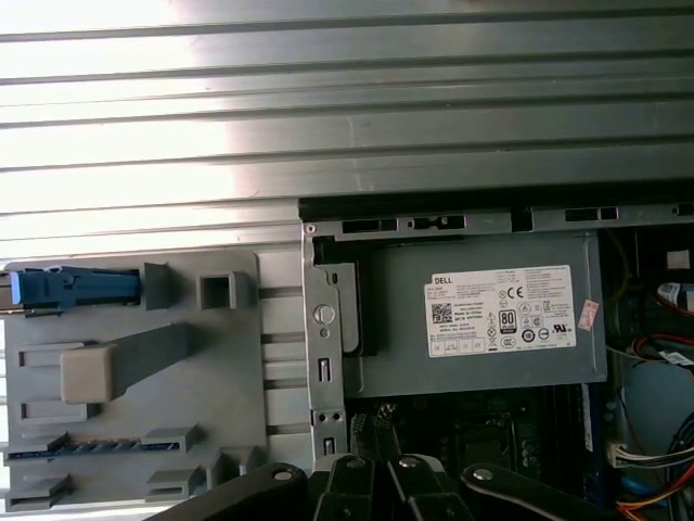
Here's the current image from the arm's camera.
[INFO] depth at the disk at x=75, y=288: 25.0 cm
[INFO] viewer distance to the spot at pixel x=283, y=174: 37.9 cm
[INFO] nearest pick (the spot at pixel x=328, y=221, the spot at pixel x=275, y=89): the spot at pixel x=328, y=221
[INFO] line length the spot at pixel x=185, y=320 to the disk at x=75, y=288: 12.4 cm
[INFO] the spot at pixel x=659, y=401 z distance from camera: 36.3 cm
[INFO] the spot at pixel x=328, y=221 distance from the spot at pixel x=169, y=104: 25.5 cm
[INFO] straight-line distance the spot at pixel x=283, y=174 to the spot at pixel x=275, y=89: 7.7 cm
